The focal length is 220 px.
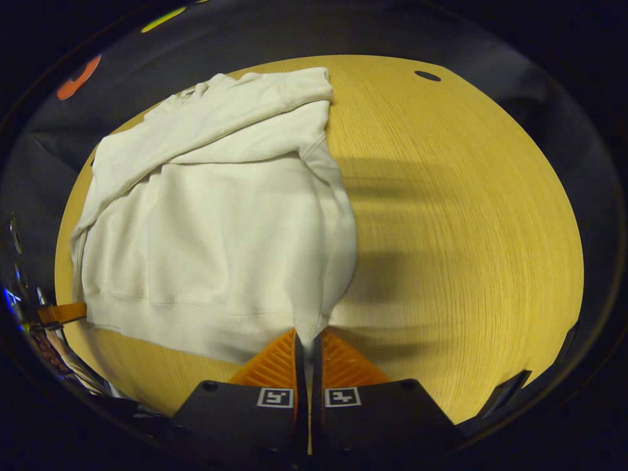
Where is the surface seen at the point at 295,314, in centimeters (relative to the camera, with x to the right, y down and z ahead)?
(-1.2, 6.0, 13.2)

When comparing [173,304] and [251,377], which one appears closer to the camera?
[251,377]

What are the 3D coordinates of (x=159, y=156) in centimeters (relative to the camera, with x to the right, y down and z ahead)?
(-19.1, -11.5, 19.1)

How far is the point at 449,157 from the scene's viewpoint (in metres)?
0.17

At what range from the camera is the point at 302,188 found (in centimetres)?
16.4

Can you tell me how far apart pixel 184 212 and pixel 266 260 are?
0.328ft

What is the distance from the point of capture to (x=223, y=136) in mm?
194

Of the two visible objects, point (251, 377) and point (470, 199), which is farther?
point (470, 199)

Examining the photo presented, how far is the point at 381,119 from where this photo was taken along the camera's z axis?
198 mm

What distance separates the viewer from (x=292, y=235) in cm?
15.0

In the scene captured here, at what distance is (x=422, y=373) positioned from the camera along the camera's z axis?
0.11 metres

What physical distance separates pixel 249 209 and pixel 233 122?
131mm

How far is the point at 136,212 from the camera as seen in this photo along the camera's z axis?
0.18m

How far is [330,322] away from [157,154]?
0.29 metres

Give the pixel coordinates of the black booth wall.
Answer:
[281, 33]

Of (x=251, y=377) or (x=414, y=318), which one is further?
(x=414, y=318)

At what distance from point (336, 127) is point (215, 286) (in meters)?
0.21

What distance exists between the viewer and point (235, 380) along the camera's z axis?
0.07 meters
